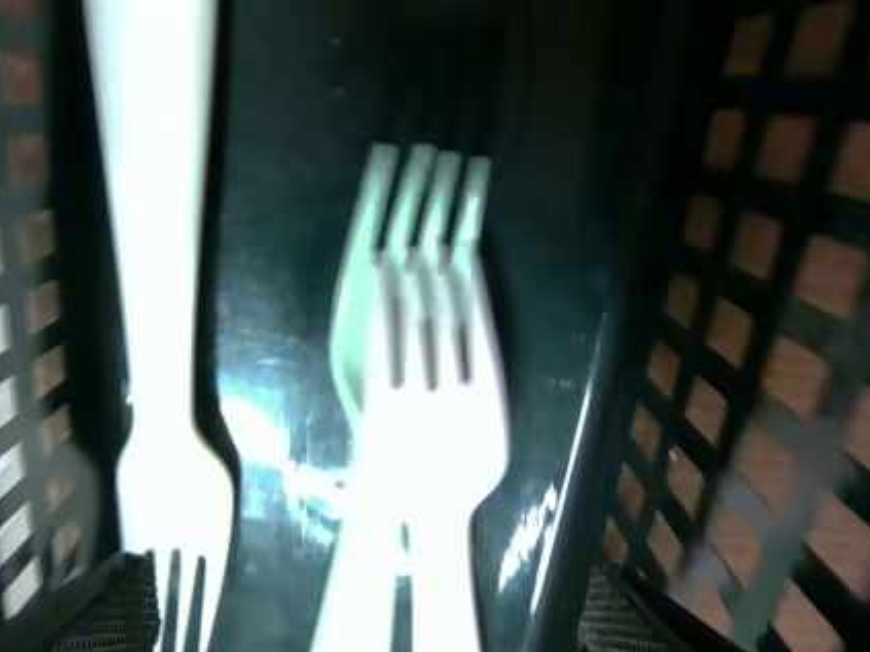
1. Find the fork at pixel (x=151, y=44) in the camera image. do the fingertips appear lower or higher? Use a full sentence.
The fingertips are lower in the camera image.
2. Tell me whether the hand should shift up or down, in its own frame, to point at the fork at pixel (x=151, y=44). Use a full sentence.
In the gripper's frame, pointing straight at the fork at pixel (x=151, y=44) requires the gripper to move up.
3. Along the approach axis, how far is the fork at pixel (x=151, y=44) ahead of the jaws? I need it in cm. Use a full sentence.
The forward distance from the fingertips along the gripper's axis to the fork at pixel (x=151, y=44) is 5.6 centimetres.
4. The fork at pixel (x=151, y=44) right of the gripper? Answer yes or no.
No
